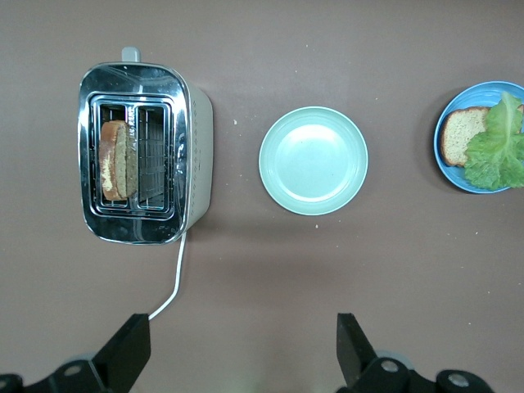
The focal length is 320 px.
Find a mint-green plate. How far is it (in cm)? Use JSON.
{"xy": [313, 151], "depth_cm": 59.4}
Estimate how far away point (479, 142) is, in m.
0.561
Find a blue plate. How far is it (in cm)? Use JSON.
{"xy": [483, 94], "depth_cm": 56.7}
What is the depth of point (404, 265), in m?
0.632
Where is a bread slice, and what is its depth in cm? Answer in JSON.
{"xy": [117, 155], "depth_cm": 39.3}
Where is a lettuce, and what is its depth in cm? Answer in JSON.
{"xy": [494, 165], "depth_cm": 55.6}
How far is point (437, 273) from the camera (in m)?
0.633
